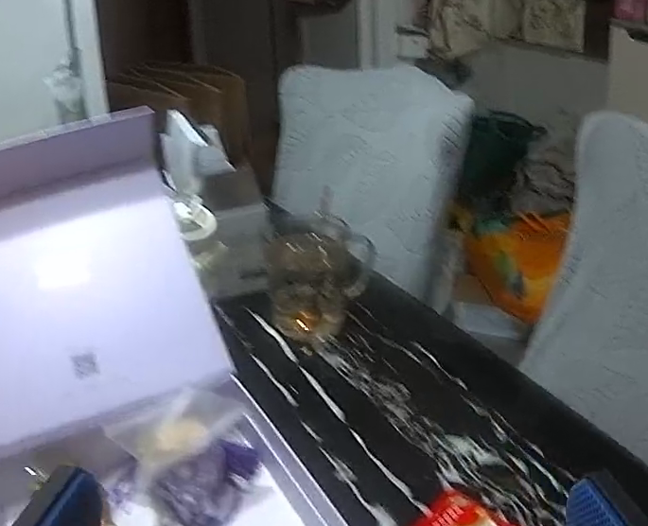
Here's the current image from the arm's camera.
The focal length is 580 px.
Operator: How distant is pixel x=455, y=405 from pixel x=361, y=396 (centimeters)? Digits only.
Robot: 8.3
Operator: Distance from camera: which is greater, pixel x=453, y=287 or pixel x=331, y=134?
Robot: pixel x=453, y=287
Operator: I want to know how far pixel x=438, y=328 is from pixel x=376, y=298. (in centimeters) Digits only.
Robot: 8.9
